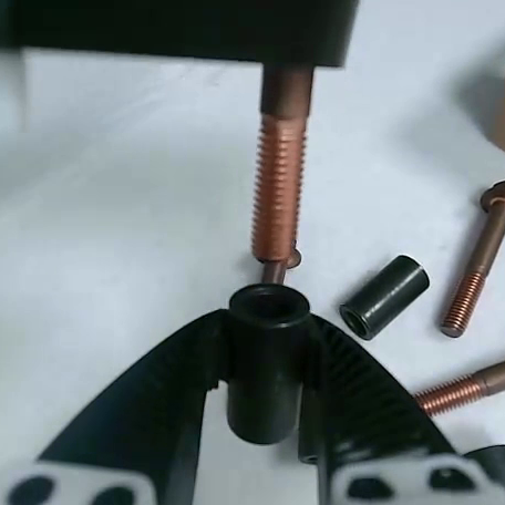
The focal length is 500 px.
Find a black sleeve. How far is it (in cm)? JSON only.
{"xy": [268, 362], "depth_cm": 11.3}
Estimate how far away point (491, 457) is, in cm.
15.6
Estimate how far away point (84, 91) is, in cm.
30.0
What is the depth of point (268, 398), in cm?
11.7
